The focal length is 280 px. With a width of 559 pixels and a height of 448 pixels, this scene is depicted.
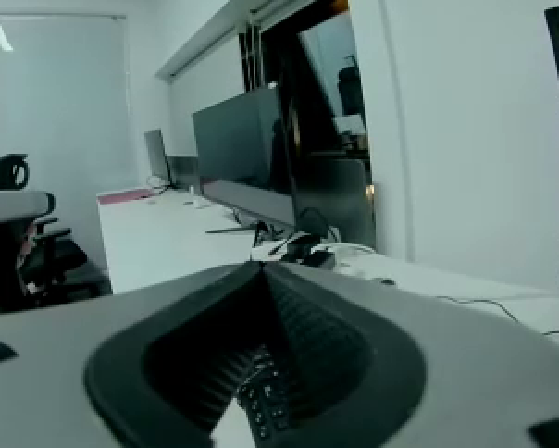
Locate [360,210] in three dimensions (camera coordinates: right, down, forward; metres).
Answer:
(0.211, -0.031, 0.735)

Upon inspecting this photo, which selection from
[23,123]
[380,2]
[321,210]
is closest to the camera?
[380,2]

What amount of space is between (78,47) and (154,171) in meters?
1.338

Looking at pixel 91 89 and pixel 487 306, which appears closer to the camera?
pixel 487 306

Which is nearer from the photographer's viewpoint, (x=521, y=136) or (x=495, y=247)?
(x=521, y=136)

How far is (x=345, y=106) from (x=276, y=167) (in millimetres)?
602

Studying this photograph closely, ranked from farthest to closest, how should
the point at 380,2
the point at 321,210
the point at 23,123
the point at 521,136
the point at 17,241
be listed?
the point at 23,123, the point at 321,210, the point at 380,2, the point at 521,136, the point at 17,241

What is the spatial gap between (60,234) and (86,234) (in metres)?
0.767

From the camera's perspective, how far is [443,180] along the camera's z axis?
0.621 m

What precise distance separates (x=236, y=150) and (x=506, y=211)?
721 millimetres

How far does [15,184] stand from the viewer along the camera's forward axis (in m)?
0.963

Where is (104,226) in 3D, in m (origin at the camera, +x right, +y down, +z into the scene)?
(-0.832, 0.058, 1.237)

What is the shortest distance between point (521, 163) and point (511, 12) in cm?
31.2

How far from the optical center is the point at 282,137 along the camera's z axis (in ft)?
2.028

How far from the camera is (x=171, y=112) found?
2.371 m

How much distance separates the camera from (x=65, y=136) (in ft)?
6.260

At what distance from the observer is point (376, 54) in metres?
0.609

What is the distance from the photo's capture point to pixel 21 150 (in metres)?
1.719

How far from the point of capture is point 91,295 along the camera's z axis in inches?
81.12

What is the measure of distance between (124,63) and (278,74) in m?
1.683

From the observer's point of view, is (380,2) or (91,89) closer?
(380,2)

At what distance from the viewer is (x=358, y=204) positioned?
2.402ft

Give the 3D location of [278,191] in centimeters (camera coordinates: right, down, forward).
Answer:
(-0.2, -8.0, 70.4)
